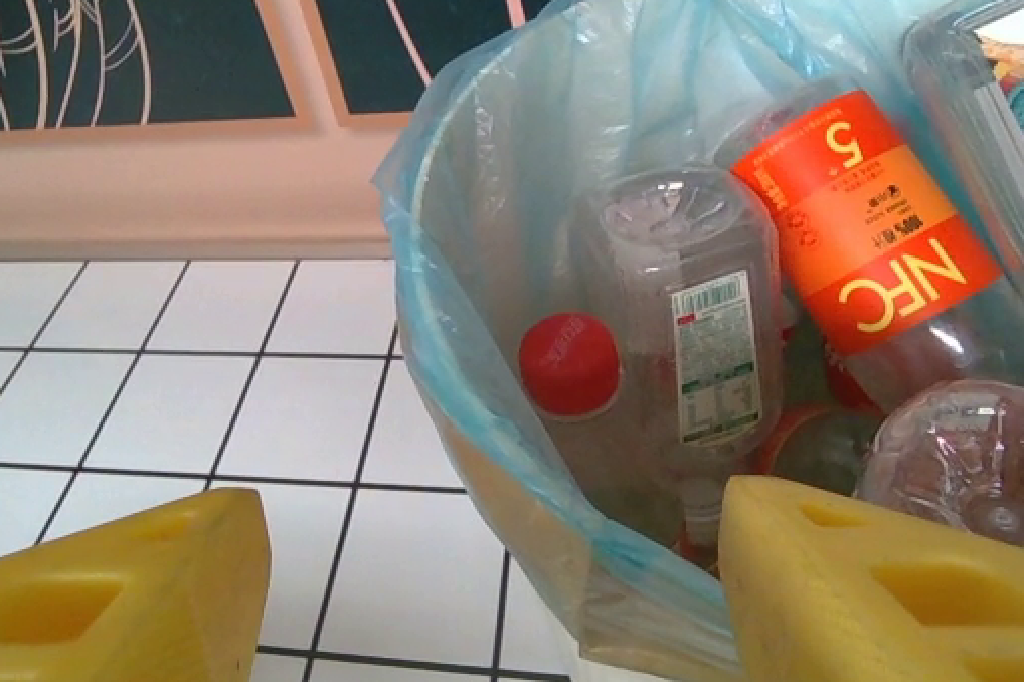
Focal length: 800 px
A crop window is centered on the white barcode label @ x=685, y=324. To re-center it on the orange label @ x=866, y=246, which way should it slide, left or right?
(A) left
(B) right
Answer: B
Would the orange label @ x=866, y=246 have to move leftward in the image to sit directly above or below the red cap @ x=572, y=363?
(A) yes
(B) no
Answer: A
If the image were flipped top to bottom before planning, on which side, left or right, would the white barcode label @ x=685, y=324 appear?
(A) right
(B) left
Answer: A
